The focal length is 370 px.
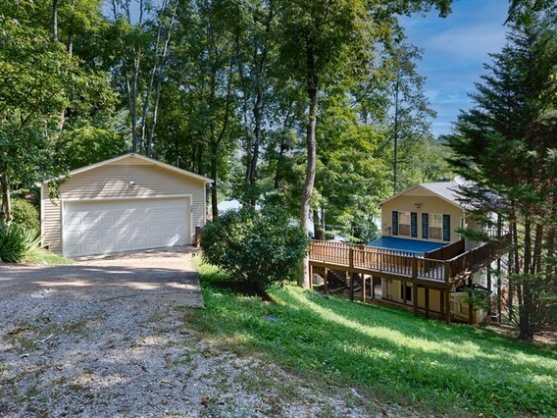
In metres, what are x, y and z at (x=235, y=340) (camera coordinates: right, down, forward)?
(-0.50, 1.55, 4.35)

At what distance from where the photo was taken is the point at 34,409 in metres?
2.83

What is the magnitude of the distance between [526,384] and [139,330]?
182 inches

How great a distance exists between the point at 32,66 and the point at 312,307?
8.74 meters

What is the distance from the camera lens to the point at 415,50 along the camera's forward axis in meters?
23.6

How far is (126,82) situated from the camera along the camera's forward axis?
2018 centimetres

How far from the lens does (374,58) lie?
36.1 ft

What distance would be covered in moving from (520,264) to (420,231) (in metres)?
5.00

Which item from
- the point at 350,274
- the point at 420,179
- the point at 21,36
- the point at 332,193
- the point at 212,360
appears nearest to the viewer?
the point at 212,360

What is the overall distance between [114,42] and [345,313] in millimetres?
16097

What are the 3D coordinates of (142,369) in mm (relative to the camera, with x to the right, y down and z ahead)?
(-1297, 1530, 3514)

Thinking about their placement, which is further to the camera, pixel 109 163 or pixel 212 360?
pixel 109 163

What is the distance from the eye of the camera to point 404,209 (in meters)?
18.2

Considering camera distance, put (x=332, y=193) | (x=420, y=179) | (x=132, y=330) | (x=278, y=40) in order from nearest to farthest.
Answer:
1. (x=132, y=330)
2. (x=278, y=40)
3. (x=332, y=193)
4. (x=420, y=179)

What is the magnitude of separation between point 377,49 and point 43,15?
1309 centimetres

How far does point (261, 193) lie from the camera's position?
676 inches

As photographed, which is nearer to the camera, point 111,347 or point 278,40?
point 111,347

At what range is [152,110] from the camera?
22418mm

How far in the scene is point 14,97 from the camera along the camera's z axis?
9064 millimetres

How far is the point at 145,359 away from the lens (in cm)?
371

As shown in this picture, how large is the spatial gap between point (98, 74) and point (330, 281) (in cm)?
1413

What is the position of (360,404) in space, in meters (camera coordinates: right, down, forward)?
(0.72, 1.73, 3.29)

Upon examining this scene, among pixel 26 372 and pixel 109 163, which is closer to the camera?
pixel 26 372
